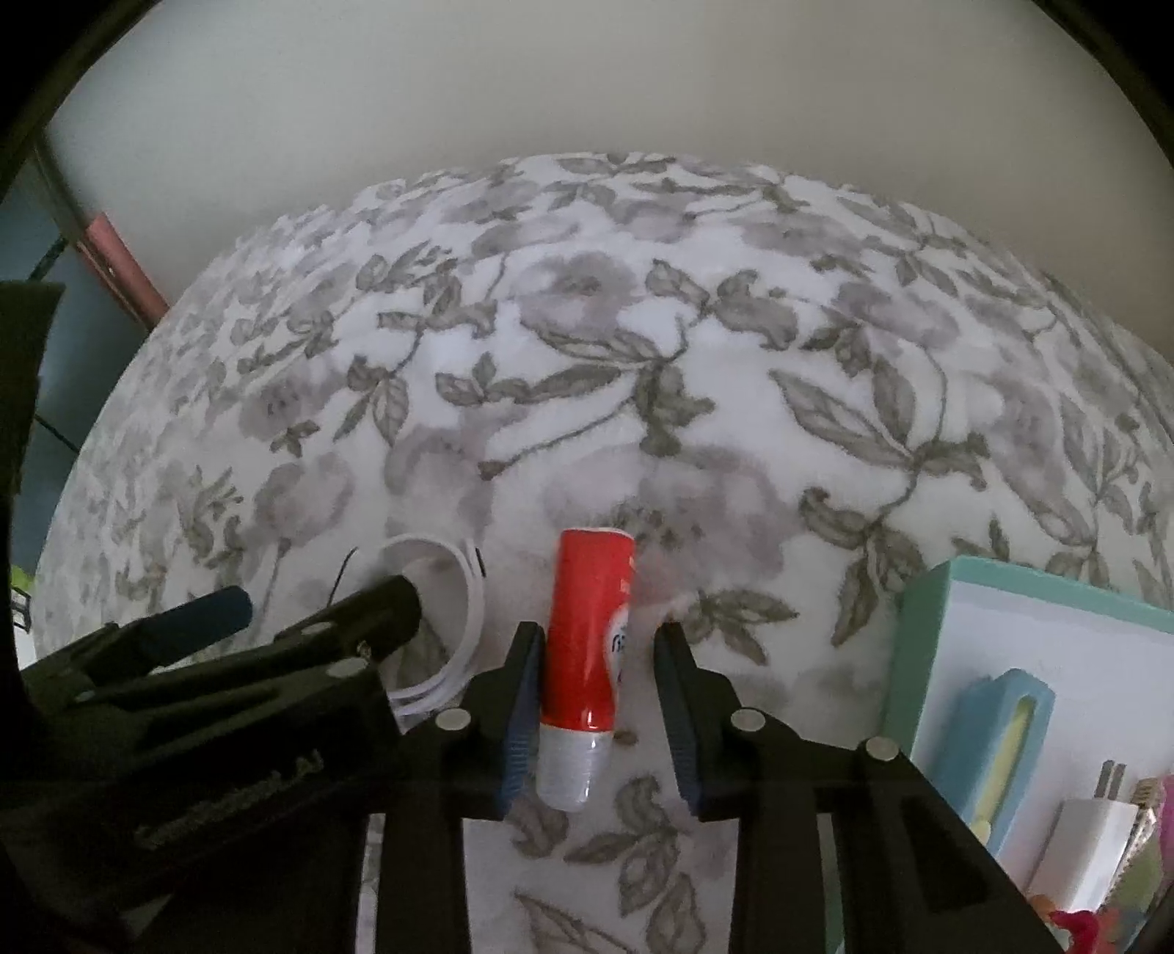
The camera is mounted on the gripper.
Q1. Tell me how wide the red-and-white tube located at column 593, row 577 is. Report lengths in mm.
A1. 18

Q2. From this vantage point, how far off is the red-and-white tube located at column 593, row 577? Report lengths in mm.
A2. 107

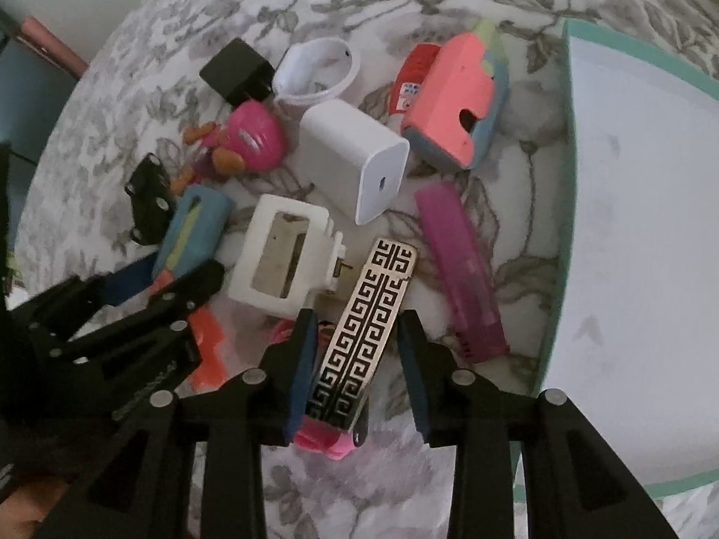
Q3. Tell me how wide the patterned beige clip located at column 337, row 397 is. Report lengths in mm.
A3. 19

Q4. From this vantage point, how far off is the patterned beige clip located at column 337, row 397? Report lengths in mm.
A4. 102

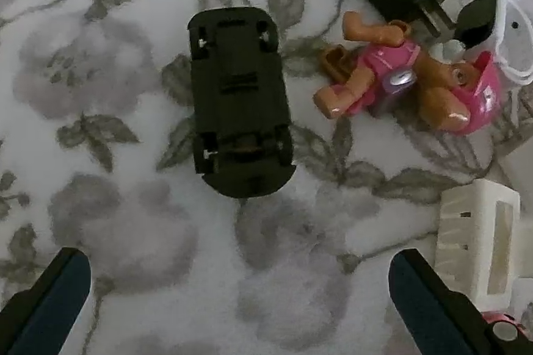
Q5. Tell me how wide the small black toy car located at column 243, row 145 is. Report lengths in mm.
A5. 33

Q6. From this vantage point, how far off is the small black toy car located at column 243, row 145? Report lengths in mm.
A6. 128

